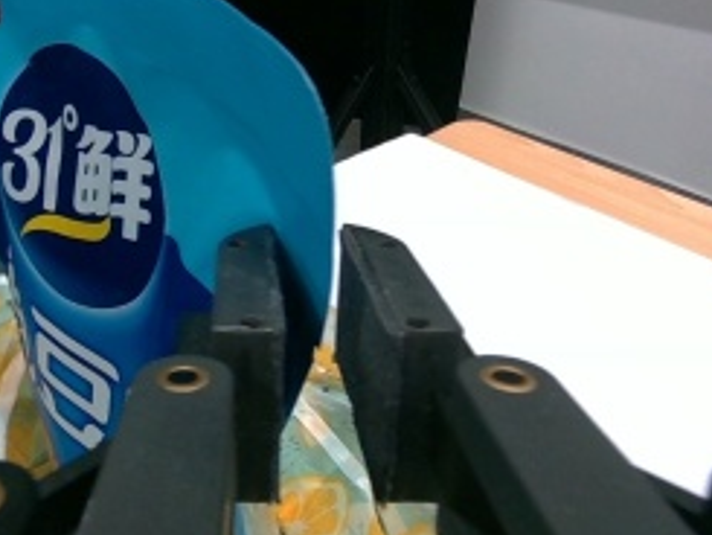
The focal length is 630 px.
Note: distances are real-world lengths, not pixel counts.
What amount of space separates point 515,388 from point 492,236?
0.40m

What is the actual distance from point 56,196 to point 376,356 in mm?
108

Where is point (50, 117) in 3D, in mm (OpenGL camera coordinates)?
(-76, 37, -145)

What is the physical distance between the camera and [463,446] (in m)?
0.07

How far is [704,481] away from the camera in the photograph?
321 millimetres

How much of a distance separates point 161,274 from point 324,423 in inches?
5.52

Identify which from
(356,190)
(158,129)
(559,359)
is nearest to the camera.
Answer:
(158,129)

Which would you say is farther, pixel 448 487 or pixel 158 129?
pixel 158 129

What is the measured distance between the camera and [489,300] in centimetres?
41.2

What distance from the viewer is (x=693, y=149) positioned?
1457mm

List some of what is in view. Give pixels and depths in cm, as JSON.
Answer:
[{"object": "blue bag", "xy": [117, 181], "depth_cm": 14.3}]

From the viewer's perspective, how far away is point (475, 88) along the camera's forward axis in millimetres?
1715

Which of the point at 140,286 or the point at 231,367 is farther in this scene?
the point at 140,286

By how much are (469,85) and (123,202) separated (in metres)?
1.69

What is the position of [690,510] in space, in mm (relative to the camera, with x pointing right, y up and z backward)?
(30, -22, -65)

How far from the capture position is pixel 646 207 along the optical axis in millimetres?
517

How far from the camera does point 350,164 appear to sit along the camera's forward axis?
1.778 ft

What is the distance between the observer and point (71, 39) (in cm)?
13.6
